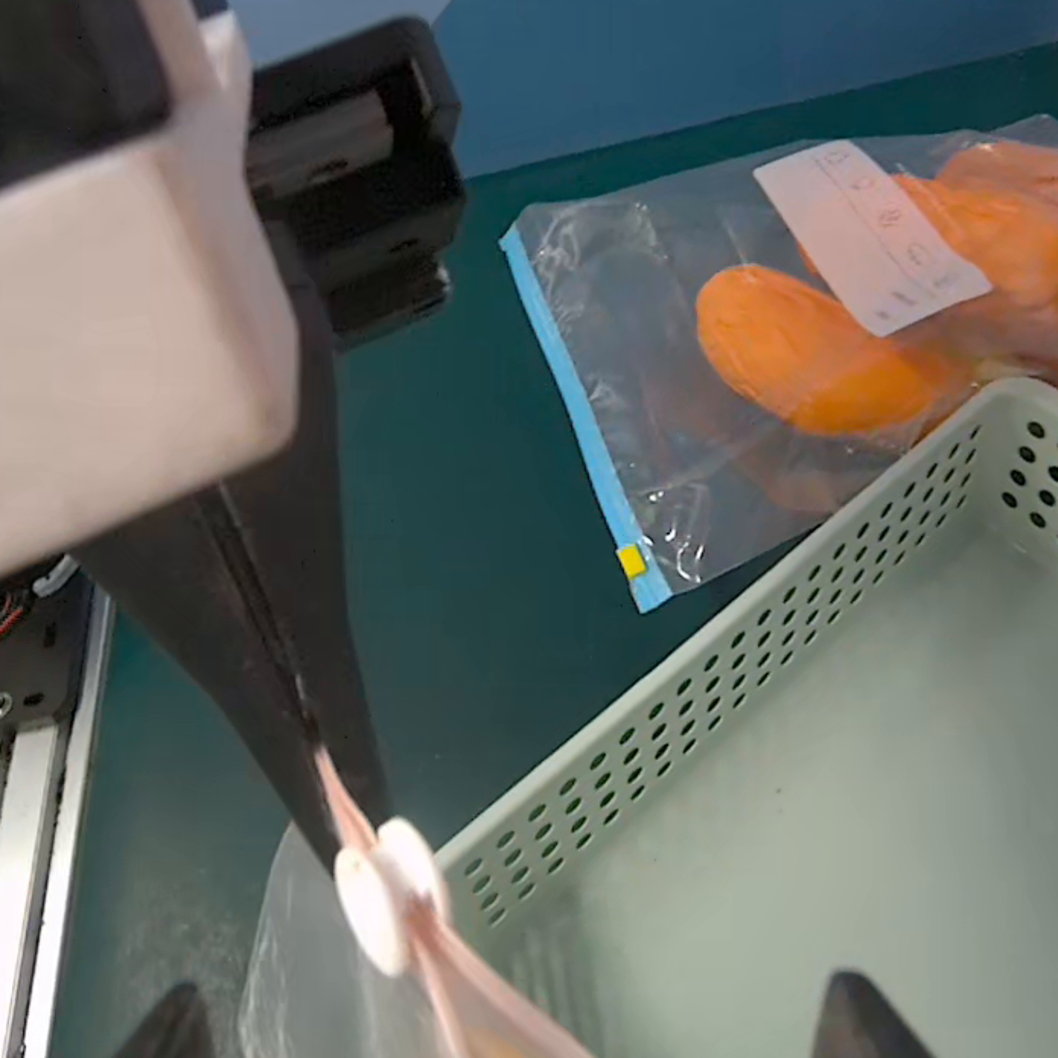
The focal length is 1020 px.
open gripper how much for the white label at 874,235 (centimeters)?
6.1 centimetres
